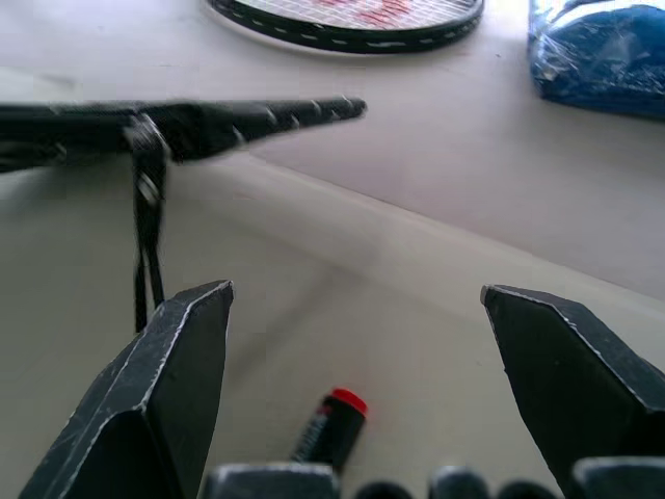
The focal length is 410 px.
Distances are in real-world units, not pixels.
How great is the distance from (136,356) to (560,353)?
0.072 m

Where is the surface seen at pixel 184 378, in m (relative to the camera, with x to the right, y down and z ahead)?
(-0.023, 0.021, 0.067)

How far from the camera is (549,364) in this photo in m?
0.075

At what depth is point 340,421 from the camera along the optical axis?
0.134m

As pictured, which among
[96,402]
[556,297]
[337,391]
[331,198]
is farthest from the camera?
[331,198]

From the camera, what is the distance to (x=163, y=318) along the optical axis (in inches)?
2.85

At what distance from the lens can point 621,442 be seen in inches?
2.34

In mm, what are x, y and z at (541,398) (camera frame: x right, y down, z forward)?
(40, 28, 76)

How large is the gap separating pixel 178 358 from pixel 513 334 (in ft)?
0.224

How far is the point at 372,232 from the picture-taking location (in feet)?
0.636

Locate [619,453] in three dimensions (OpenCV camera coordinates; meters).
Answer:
(0.043, 0.030, 0.060)

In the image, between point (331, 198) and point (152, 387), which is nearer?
point (152, 387)

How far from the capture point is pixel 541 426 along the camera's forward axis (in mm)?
75

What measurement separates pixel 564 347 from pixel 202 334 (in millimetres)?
65

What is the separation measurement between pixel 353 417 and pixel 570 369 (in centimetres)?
8.2

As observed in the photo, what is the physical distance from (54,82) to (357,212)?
22.3cm

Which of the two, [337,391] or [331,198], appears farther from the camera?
[331,198]

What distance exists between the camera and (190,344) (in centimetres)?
7.1

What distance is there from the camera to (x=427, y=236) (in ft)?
0.635

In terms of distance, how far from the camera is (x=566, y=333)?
71 millimetres

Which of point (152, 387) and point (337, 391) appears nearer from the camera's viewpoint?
point (152, 387)

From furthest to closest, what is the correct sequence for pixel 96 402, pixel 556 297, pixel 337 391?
pixel 337 391 > pixel 556 297 > pixel 96 402
